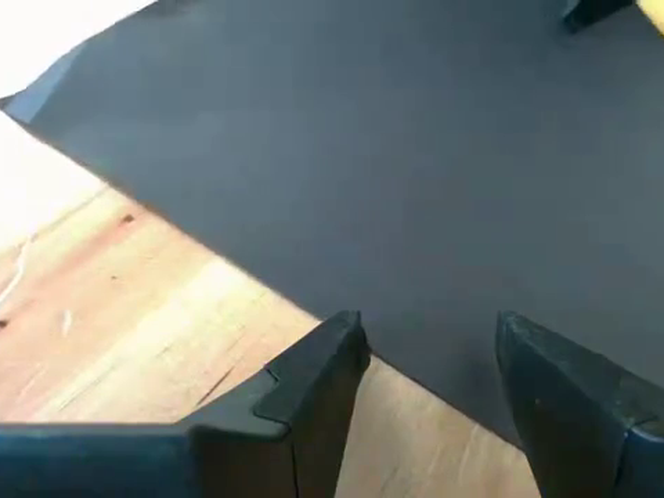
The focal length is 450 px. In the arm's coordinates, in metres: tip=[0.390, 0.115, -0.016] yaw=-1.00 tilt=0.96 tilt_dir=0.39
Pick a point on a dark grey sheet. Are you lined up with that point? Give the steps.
Dark grey sheet: pixel (446, 163)
Where the gripper would land if lowered vertically: (416, 343)
Gap right in the picture ~ 0.011 m
Gap up in the picture ~ 0.060 m
Picture right, in the arm's axes = (cos(yaw), sin(yaw)) = (cos(-1.00), sin(-1.00)) = (0.540, -0.841)
Picture up, in the arm's axes = (-sin(yaw), cos(yaw)) = (0.841, 0.540)
Move = gap right * picture right + gap up * picture up = 0.011 * (0.540, -0.841) + 0.060 * (0.841, 0.540) = (0.056, 0.023) m
New position = tip + move = (0.390, 0.115) + (0.056, 0.023) = (0.446, 0.138) m
Length of the move = sqrt(0.056**2 + 0.023**2) = 0.061 m
Lined up (within 0.02 m)? 0.061 >= 0.02, so no
